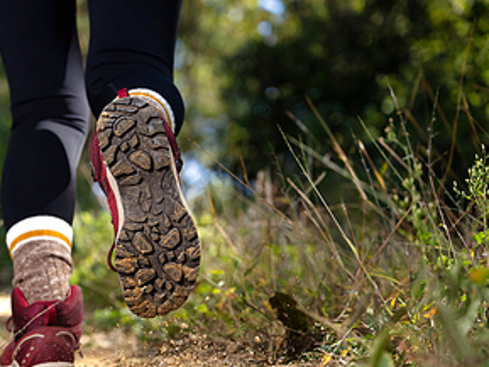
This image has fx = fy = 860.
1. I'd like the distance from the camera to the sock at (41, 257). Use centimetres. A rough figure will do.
Around 125 cm
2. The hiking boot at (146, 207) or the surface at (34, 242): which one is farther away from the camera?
The surface at (34, 242)
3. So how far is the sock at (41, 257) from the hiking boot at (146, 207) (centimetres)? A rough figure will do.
Around 23 cm
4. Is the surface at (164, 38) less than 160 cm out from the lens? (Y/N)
Y
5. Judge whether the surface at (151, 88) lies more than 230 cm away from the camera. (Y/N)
N
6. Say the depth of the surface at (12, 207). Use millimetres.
Around 1279 mm
